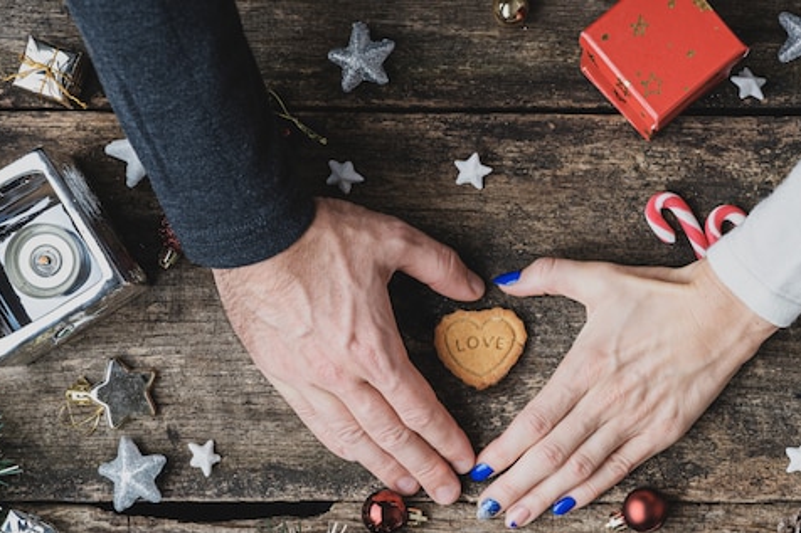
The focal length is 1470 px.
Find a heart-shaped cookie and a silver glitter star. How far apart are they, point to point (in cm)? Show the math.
Heart-shaped cookie: pixel (480, 345), depth: about 84.2 cm
Silver glitter star: pixel (133, 474), depth: about 84.9 cm
Offset across the image: about 21.4 cm
Depth offset = 84.9 - 84.2 = 0.7 cm
Straight-line distance = sqrt(offset across the image^2 + depth offset^2) = sqrt(21.4^2 + 0.7^2) = 21.4 cm
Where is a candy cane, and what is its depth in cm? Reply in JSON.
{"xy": [678, 216], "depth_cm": 83.7}
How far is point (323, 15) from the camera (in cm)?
85.3
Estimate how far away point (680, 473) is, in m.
0.847
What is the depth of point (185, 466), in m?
0.856
